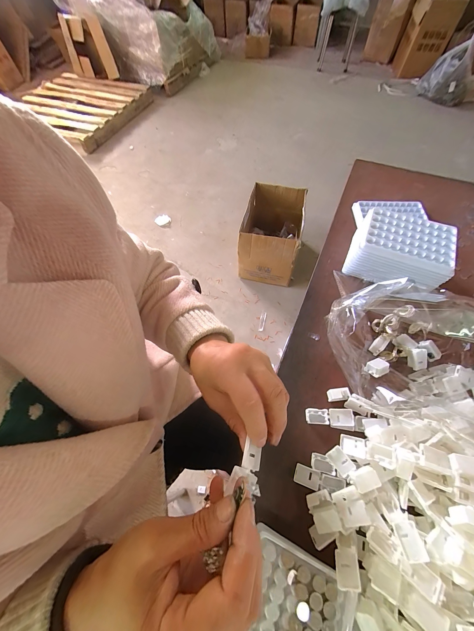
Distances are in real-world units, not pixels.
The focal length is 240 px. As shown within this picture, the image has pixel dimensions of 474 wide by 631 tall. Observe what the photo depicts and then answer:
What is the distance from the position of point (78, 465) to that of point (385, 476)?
29.4 centimetres

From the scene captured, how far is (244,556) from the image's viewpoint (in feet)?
0.438

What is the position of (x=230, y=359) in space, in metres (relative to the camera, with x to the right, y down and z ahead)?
(-0.006, 0.039, 0.208)

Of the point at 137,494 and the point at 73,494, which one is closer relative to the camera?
the point at 73,494

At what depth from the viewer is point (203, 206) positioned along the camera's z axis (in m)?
1.512

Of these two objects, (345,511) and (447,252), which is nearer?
(345,511)

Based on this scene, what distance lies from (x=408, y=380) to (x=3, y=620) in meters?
0.435

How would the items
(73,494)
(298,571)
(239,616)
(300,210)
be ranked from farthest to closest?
(300,210) > (298,571) > (73,494) > (239,616)

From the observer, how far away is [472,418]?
257 millimetres

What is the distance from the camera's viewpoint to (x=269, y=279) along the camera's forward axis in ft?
4.025

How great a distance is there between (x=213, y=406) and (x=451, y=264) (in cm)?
36.9

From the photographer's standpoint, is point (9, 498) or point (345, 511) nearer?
point (9, 498)

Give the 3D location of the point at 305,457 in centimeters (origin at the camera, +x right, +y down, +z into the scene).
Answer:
(8.3, 17.2, 28.4)

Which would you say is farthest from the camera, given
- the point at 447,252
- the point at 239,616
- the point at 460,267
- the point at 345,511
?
the point at 460,267

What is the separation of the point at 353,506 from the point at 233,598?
179 millimetres

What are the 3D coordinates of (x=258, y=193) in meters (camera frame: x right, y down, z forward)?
(0.114, -0.636, 1.225)

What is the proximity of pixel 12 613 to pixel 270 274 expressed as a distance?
1.146 m

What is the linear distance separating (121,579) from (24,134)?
30.4 cm

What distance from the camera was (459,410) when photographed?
0.871 feet

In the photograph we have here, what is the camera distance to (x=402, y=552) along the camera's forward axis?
212 millimetres

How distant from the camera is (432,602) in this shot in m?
0.193

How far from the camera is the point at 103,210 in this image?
8.47 inches

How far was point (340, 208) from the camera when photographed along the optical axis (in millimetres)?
450
